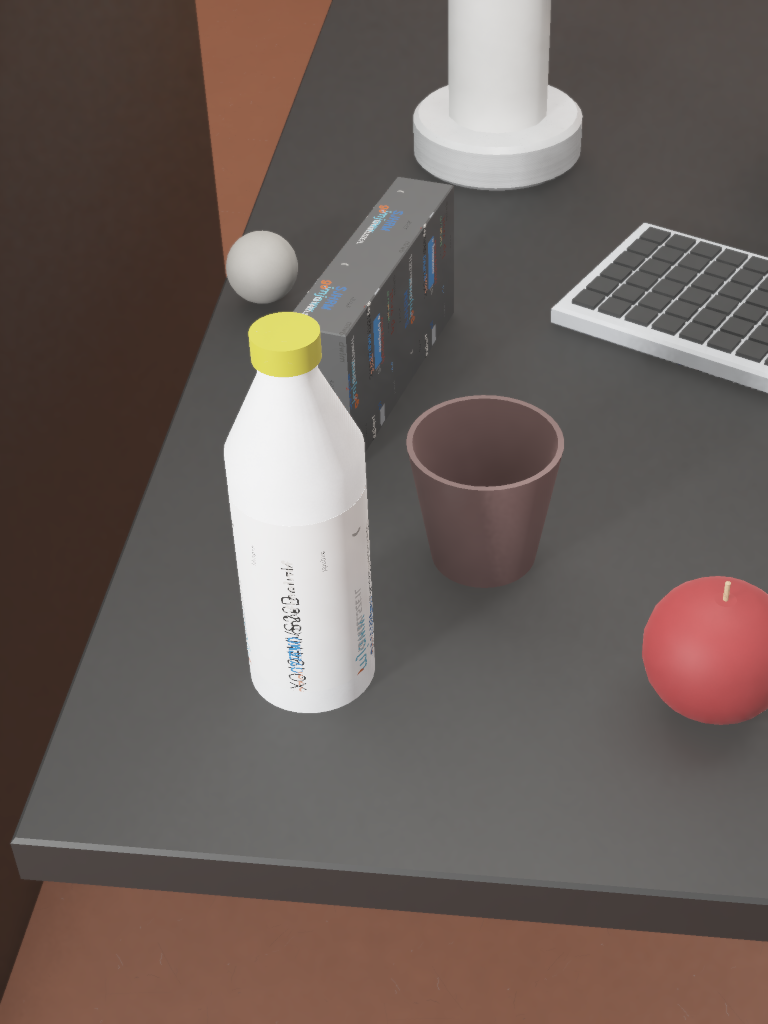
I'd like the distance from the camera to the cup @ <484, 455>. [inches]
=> 32.7
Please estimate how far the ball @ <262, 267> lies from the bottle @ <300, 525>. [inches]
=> 14.6
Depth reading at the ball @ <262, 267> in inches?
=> 39.4
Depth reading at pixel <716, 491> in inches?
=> 34.2
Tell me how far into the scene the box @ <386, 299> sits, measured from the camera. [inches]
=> 34.8
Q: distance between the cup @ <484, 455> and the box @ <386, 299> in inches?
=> 4.6
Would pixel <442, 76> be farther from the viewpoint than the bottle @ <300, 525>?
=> yes
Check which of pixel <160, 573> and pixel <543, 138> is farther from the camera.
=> pixel <543, 138>
